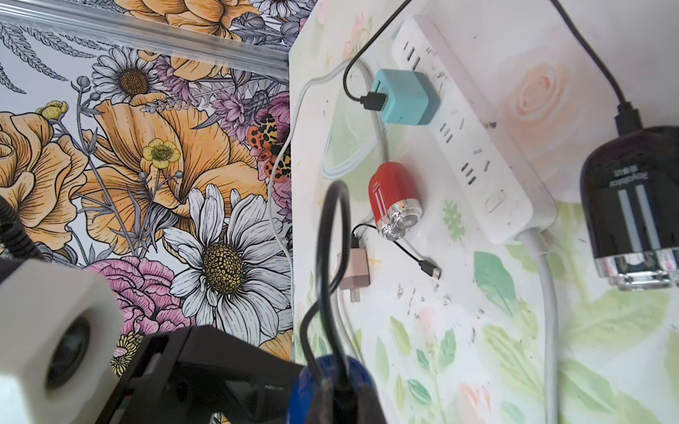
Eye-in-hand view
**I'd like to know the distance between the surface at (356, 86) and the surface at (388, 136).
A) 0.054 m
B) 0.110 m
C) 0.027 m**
B) 0.110 m

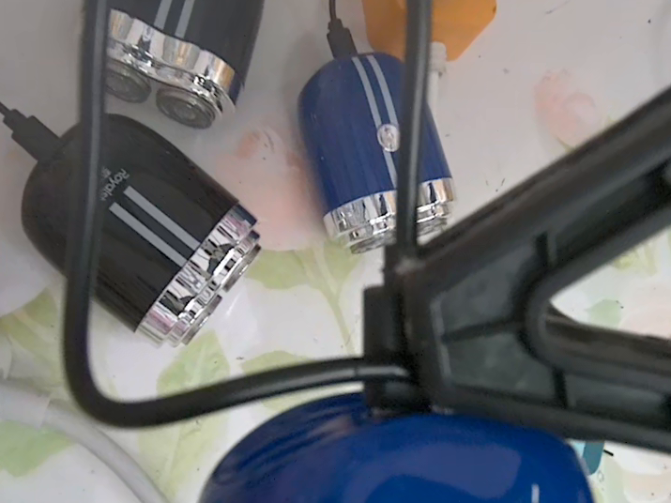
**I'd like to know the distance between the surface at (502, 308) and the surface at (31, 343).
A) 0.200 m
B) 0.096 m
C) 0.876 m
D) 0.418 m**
A) 0.200 m

